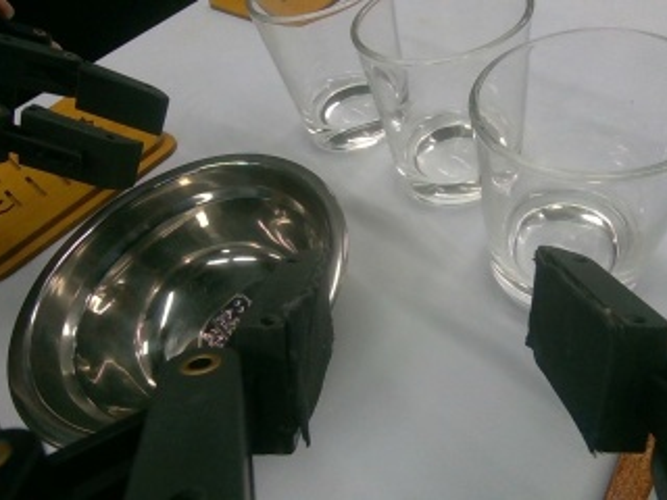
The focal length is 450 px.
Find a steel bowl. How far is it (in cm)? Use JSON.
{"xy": [178, 251], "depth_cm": 22.2}
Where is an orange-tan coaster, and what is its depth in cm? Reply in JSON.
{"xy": [19, 205], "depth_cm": 29.2}
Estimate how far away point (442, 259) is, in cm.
21.3
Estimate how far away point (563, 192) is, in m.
0.125
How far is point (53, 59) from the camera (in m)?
0.210
